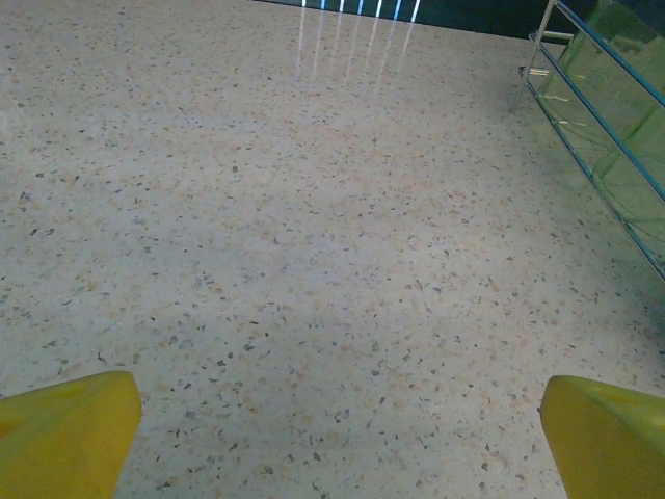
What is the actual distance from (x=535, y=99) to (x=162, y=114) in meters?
0.295

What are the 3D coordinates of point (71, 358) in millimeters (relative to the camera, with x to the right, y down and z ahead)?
(-100, 42, 152)

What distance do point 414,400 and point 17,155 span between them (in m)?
0.235

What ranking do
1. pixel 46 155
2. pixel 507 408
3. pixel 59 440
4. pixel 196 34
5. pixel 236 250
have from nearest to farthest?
pixel 59 440, pixel 507 408, pixel 236 250, pixel 46 155, pixel 196 34

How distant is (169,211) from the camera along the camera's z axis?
8.06 inches

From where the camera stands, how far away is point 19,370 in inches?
5.78

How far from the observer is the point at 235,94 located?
0.279 meters

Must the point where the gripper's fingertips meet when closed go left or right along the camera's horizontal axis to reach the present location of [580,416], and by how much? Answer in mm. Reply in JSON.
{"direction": "right", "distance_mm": 48}

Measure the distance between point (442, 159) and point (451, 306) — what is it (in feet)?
0.373

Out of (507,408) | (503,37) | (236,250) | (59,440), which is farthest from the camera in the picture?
(503,37)

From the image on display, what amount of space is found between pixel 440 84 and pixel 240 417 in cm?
29.5

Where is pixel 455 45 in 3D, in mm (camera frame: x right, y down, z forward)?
(119, -196, 386)

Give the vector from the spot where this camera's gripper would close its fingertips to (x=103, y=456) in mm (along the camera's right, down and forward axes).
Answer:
(-48, 8, -11)

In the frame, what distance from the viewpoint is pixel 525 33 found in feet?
1.378

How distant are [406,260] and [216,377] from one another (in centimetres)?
10.7

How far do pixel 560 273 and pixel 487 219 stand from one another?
0.159ft

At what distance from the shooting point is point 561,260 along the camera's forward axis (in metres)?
0.224

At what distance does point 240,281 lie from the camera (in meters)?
0.185

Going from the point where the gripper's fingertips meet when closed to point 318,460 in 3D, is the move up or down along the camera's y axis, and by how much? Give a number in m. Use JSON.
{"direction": "down", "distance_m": 0.041}

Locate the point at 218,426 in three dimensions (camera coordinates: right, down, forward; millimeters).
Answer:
(-41, 64, 145)

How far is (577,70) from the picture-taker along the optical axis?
0.269m

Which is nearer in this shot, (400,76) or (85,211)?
(85,211)

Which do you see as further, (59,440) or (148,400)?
(148,400)

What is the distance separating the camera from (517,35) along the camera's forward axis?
421 millimetres

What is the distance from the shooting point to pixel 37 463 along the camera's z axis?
0.065m

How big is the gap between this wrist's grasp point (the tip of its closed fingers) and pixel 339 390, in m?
0.071
